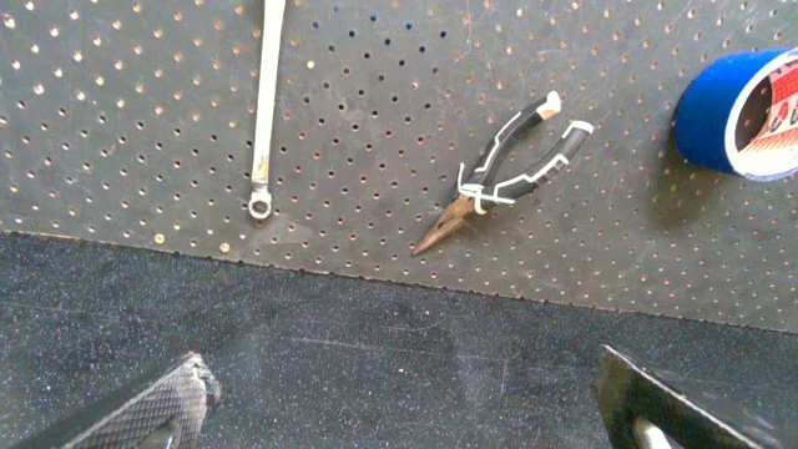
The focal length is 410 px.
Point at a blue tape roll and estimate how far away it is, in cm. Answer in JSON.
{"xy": [718, 91], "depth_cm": 29.1}
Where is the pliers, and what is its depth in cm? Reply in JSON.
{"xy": [483, 193], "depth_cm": 31.9}
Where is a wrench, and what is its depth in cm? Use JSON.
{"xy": [264, 111], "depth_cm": 29.2}
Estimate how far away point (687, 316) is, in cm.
41.0
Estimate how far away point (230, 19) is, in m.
0.273
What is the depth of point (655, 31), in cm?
30.0
